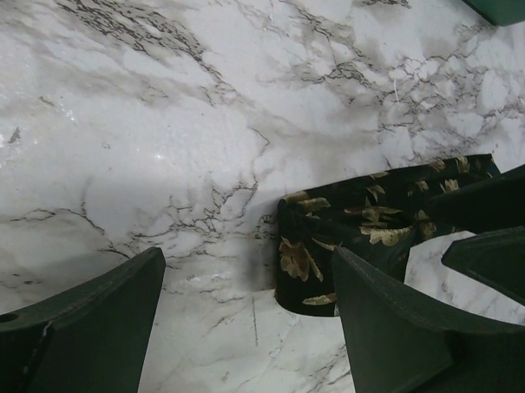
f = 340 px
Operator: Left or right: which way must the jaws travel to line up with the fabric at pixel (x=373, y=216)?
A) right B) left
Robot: A
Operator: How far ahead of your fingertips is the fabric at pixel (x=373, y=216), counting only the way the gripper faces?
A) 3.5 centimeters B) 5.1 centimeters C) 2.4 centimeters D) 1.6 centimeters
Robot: B
